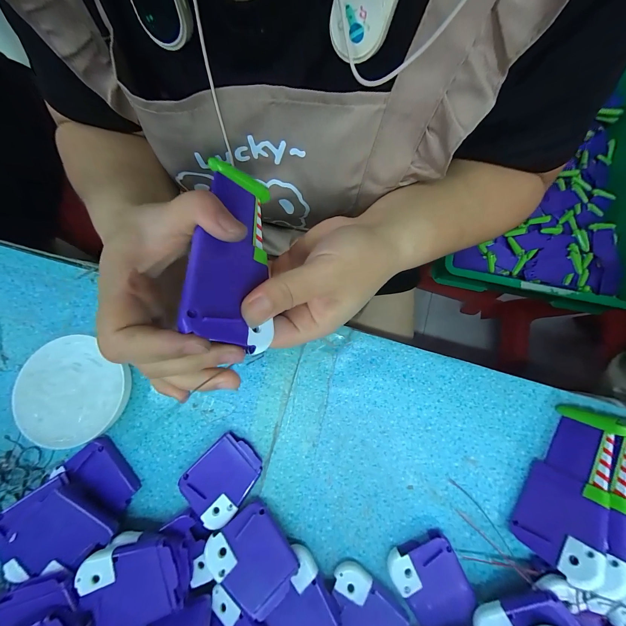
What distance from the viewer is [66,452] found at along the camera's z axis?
0.24 metres

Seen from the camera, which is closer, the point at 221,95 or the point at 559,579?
the point at 221,95

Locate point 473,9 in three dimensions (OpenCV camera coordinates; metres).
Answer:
(0.079, -0.149, 0.135)

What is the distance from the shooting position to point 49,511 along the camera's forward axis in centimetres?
20.3

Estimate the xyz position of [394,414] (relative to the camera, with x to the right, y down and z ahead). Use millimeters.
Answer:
(74, 91, 248)

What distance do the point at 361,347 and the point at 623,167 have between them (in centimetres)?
75.6

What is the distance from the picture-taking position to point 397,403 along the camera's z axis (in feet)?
0.82

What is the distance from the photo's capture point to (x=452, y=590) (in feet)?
0.69

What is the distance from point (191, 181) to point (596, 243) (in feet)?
2.42

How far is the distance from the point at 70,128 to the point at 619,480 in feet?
1.77

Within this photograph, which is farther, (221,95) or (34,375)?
(34,375)

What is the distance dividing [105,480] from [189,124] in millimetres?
281

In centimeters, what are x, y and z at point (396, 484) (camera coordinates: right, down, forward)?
(7.1, 14.6, 23.4)

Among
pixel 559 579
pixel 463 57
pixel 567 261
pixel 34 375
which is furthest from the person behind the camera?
pixel 567 261

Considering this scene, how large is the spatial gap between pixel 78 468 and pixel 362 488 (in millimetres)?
235

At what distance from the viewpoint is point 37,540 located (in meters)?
0.20

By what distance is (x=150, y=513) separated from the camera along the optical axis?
231 mm

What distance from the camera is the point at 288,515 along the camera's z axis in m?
0.23

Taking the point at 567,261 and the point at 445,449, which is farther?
the point at 567,261

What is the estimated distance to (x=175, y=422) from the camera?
0.24 meters

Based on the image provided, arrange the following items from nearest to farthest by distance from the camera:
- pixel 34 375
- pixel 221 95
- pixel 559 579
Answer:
pixel 221 95 → pixel 559 579 → pixel 34 375

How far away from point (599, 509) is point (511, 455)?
5.6 cm

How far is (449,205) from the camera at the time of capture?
21.4 cm
